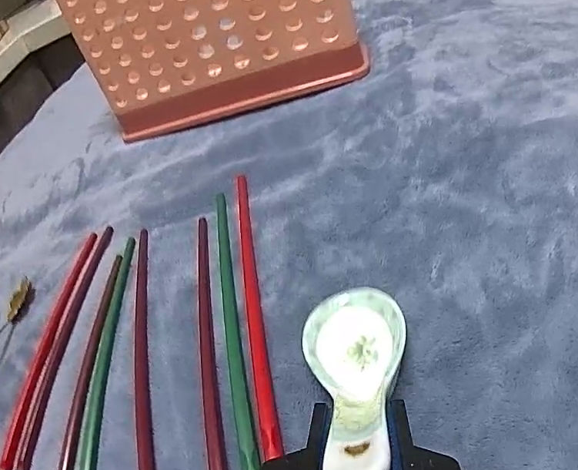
**Question:** Which sits closer to the camera, point (208, 121) or point (339, 377), in this frame?
a: point (208, 121)
b: point (339, 377)
**Answer:** b: point (339, 377)

**Question:** Seen from the camera, which is farther off, point (81, 87) or point (129, 361)?
a: point (129, 361)
b: point (81, 87)
**Answer:** b: point (81, 87)

**Question:** Which has the lower depth value, point (15, 31) or point (322, 1)?
a: point (15, 31)
b: point (322, 1)
**Answer:** b: point (322, 1)

**Question:** Find the distance between point (450, 111) and the camera.
a: 0.708 m
b: 0.245 m
c: 0.416 m
d: 0.144 m
**Answer:** b: 0.245 m

